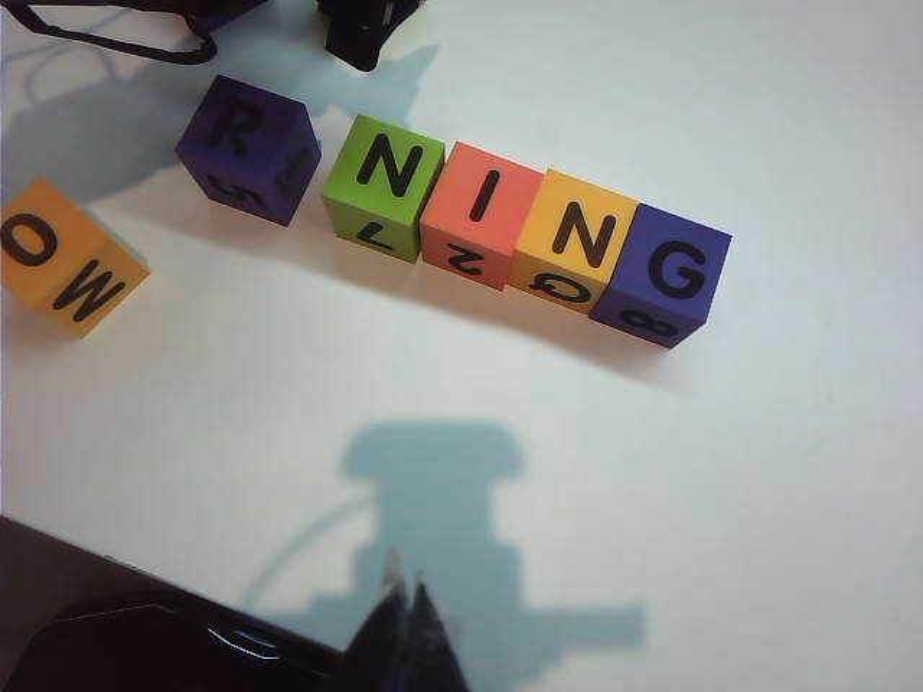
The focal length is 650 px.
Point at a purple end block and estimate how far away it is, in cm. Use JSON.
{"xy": [248, 147], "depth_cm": 34.1}
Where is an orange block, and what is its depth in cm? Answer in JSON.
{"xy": [479, 205], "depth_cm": 33.9}
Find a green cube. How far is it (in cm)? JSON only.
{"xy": [385, 169], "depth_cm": 34.2}
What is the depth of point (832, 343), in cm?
38.2
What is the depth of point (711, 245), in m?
0.34
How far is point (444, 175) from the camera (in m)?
0.34
